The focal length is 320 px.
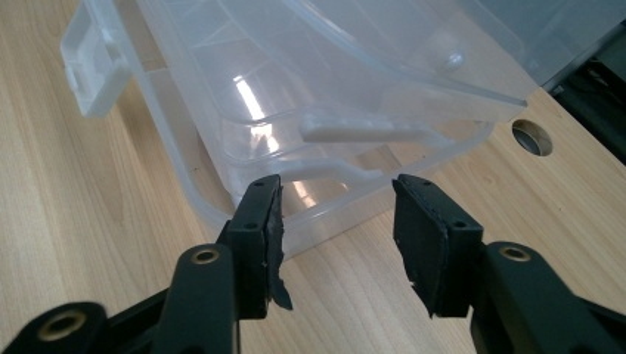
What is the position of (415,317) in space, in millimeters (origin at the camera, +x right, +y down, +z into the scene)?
(73, 100, 226)

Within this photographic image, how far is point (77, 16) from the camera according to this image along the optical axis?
0.201 meters

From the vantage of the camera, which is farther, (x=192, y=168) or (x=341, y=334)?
(x=192, y=168)

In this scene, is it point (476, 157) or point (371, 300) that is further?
point (476, 157)

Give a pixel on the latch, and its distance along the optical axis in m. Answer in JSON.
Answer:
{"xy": [92, 70], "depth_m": 0.189}

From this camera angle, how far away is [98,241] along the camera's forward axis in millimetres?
207

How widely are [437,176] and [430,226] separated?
0.229m

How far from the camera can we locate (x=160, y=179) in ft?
0.775

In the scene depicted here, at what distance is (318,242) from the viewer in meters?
0.235

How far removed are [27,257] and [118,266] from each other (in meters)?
0.052

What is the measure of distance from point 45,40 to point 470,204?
400 mm

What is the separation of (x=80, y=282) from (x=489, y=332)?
0.221m

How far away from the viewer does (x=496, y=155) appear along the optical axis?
0.324 meters

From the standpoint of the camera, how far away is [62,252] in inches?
7.86

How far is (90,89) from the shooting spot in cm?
18.7

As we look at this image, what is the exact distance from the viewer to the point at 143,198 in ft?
0.745

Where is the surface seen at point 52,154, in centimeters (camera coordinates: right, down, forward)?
(-18.6, -1.7, 22.8)

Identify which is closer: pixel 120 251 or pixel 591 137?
pixel 120 251
